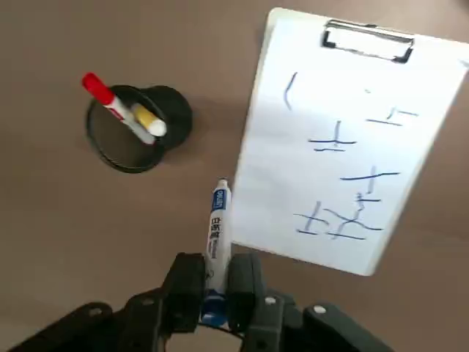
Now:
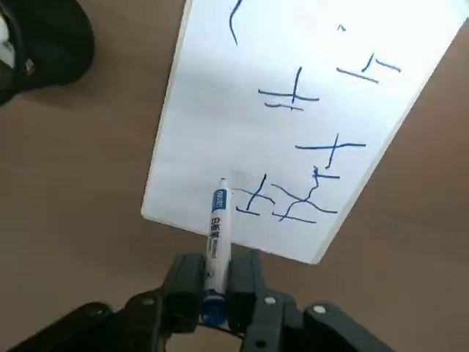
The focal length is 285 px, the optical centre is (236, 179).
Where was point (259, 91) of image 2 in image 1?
[309, 140]
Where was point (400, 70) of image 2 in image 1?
[417, 115]
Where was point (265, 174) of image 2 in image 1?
[318, 202]
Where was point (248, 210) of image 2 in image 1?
[306, 231]
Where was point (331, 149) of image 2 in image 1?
[370, 179]
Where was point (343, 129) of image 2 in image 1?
[378, 162]
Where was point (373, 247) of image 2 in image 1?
[419, 259]
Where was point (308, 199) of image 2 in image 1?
[356, 220]
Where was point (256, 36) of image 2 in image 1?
[304, 103]
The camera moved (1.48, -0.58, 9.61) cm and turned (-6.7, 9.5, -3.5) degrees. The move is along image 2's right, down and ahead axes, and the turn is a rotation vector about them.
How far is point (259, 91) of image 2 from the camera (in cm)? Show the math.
Match in image 1: (309, 140)
Lens distortion: small
Without the rotation = (309, 140) rotated by (6.7, -9.5, 3.5) degrees = (265, 110)
Shift in y = 110 - 91 = 19 px
Pixels from centre = 110 - 179 = -69 px
Depth = (focal length * move down - pixels from centre * move ahead) / shift = (285 * (-0.58) - (-69) * 9.61) / 19 = (-165.3 - (-663.09)) / 19 = 497.79 / 19 = 26.2 cm
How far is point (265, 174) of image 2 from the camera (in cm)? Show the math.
Match in image 1: (318, 202)
Lens distortion: small
Without the rotation = (318, 202) rotated by (6.7, -9.5, 3.5) degrees = (268, 172)
Shift in x = 268 - 265 = 3 px, too small to triangulate
Estimated depth ~ 29.6 cm
